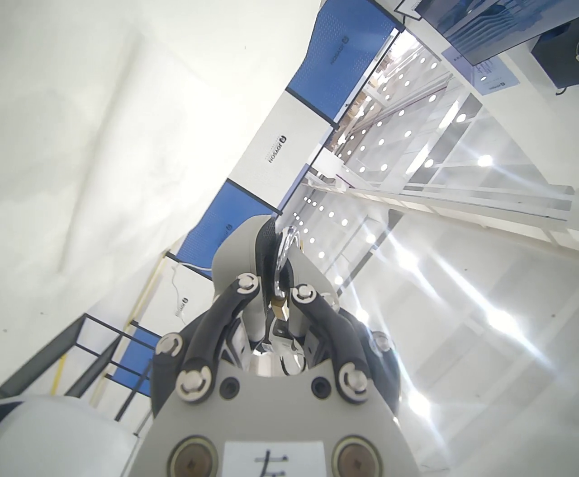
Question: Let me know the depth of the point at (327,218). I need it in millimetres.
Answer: 10462 millimetres.

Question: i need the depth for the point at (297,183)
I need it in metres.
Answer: 3.072 metres.

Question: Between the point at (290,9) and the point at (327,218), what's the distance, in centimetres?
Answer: 1045.4 centimetres.

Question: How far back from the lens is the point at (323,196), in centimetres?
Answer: 1095.5 centimetres.

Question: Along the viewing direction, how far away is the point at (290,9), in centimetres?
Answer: 26.4 centimetres.

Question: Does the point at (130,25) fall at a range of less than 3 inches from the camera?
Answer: No.

